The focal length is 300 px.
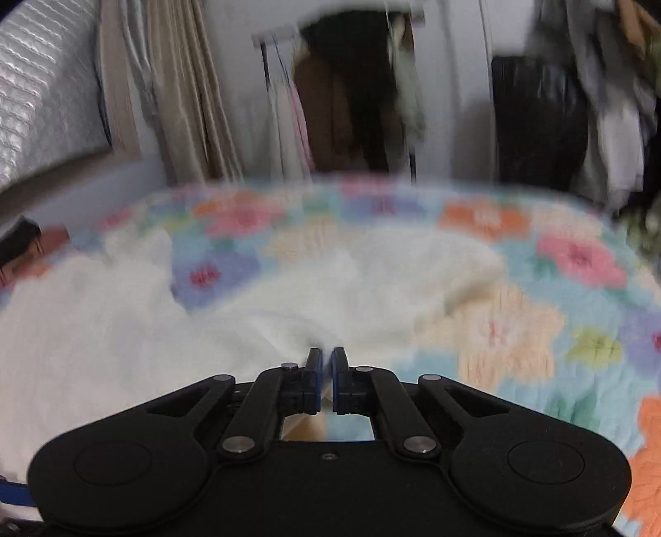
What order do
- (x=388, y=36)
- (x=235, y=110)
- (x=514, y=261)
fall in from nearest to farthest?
(x=514, y=261)
(x=388, y=36)
(x=235, y=110)

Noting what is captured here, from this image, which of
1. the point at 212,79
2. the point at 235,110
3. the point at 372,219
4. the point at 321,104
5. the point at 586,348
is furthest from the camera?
the point at 235,110

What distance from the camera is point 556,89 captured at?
20.76 inches

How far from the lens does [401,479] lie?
0.155ft

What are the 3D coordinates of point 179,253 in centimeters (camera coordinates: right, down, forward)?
(-24.2, -5.7, 45.7)

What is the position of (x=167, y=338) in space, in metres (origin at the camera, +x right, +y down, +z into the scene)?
(-0.148, 0.047, 0.255)

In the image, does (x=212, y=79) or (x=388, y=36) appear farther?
(x=212, y=79)

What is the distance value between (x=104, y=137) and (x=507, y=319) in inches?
59.95

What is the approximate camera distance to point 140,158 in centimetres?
118.6

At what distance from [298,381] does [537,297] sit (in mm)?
257

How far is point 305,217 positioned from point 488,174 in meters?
0.883

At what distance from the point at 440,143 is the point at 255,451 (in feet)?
4.006

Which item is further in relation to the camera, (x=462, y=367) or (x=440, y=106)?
(x=440, y=106)

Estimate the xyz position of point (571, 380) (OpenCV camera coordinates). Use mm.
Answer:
(177, 67, 163)

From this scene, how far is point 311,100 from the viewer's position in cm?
86.0

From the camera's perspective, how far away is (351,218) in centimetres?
47.5

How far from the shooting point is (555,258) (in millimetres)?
297

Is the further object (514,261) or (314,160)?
(314,160)

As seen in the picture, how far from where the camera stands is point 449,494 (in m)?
0.042

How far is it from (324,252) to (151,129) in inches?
55.32

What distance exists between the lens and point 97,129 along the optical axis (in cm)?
91.6

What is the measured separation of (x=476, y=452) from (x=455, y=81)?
4.053 feet

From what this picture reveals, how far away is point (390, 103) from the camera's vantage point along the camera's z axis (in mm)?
767
